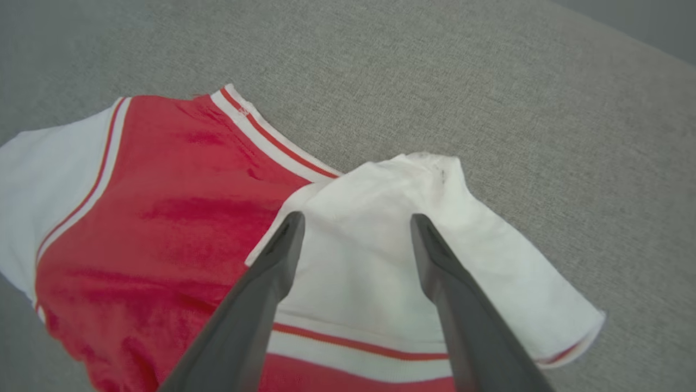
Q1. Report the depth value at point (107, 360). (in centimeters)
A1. 12.7 centimeters

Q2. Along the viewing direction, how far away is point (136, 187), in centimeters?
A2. 15.3 centimeters

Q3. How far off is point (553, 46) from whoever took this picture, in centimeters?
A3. 17.2 centimeters

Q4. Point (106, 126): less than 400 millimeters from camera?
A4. Yes

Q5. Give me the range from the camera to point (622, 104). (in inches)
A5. 6.2 inches

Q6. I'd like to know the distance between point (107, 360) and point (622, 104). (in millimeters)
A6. 324 millimeters

